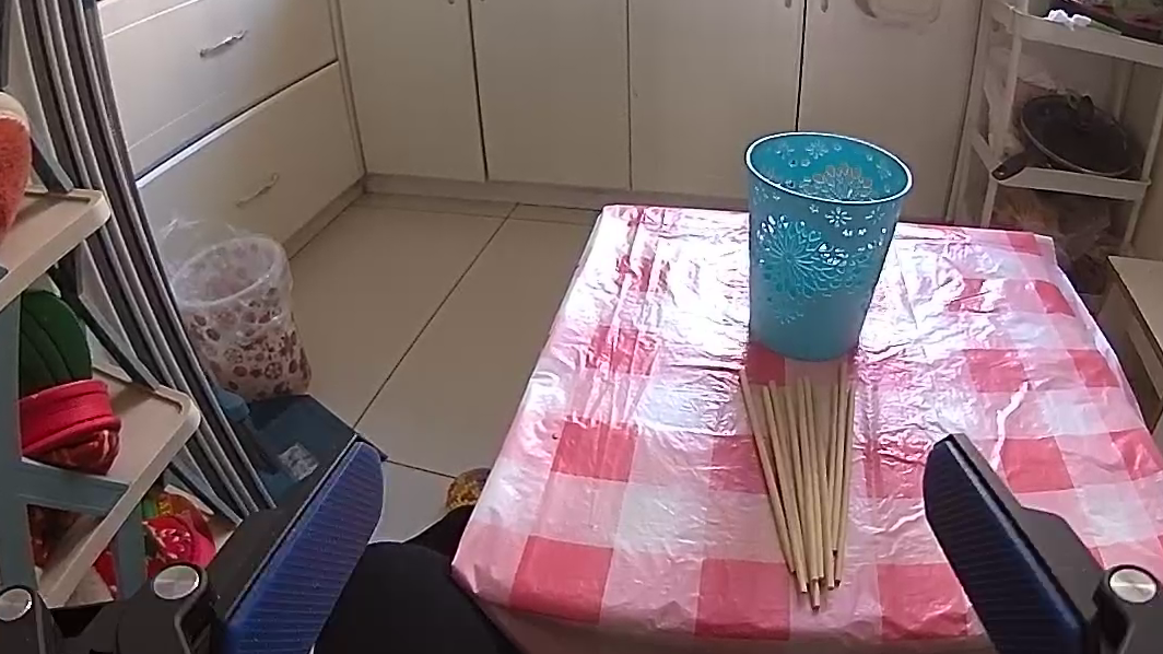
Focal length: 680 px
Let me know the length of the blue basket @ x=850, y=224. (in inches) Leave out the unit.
7.6
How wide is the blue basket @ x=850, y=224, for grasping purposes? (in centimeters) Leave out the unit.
11.0
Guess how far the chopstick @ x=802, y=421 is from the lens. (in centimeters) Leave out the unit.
49.2
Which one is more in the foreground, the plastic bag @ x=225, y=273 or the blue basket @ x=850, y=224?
blue basket
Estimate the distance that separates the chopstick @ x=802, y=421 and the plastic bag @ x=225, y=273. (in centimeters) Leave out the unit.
102.1
